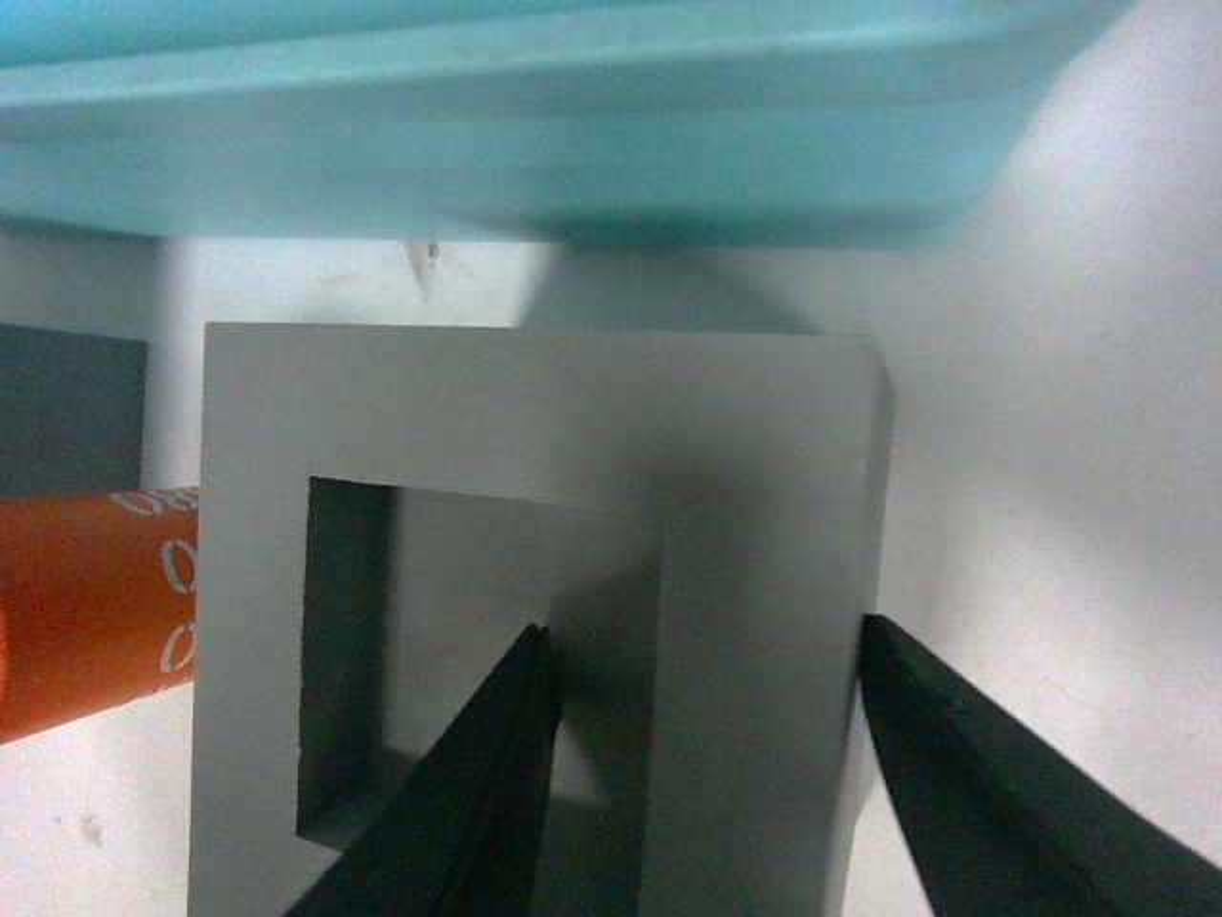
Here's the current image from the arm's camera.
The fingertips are 68 mm off the table.
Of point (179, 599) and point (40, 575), point (40, 575) is higher.
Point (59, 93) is 103 mm above the table.
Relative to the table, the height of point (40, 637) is 76 mm.
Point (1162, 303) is 0 mm above the table.
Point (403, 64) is 103 mm above the table.
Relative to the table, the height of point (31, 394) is 32 mm.
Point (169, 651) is 50 mm above the table.
